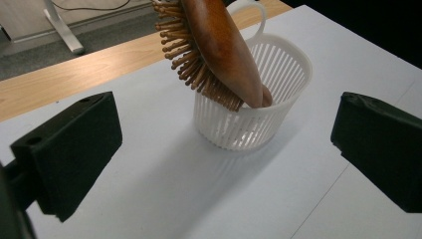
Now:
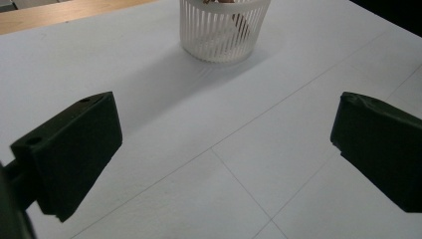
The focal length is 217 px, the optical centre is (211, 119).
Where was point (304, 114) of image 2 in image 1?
[347, 216]
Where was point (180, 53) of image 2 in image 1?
[194, 136]
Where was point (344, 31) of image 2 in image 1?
[370, 82]
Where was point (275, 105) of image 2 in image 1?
[312, 205]
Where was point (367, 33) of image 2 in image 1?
[395, 82]
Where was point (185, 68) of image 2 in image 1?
[202, 159]
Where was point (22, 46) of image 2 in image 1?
[2, 146]
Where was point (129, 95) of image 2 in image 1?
[138, 212]
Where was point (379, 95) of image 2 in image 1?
out of view
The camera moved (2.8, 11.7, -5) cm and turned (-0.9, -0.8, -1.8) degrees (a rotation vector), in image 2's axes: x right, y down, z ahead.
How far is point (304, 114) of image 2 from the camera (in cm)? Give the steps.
Match in image 1: (347, 216)
Lens distortion: small
With the camera's turn undone = (347, 216) rotated by (0.9, 0.8, 1.8) degrees = (347, 217)
Shift in y = 217 − 114 = 103 px
Pixels from centre = 217 − 119 = 98 px
Depth = (focal length × move down − pixels from centre × move ahead) / shift = (217 × 11.7 − 98 × (-5)) / 103 = (2538.9 − (-490)) / 103 = 3028.9 / 103 = 29.4 cm
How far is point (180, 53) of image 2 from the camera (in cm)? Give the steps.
Match in image 1: (194, 136)
Lens distortion: small
With the camera's turn undone = (194, 136) rotated by (0.9, 0.8, 1.8) degrees = (197, 132)
Shift in y = 132 − 53 = 79 px
Pixels from centre = 132 − 119 = 13 px
Depth = (focal length × move down − pixels from centre × move ahead) / shift = (217 × 11.7 − 13 × (-5)) / 79 = (2538.9 − (-65)) / 79 = 2603.9 / 79 = 33.0 cm
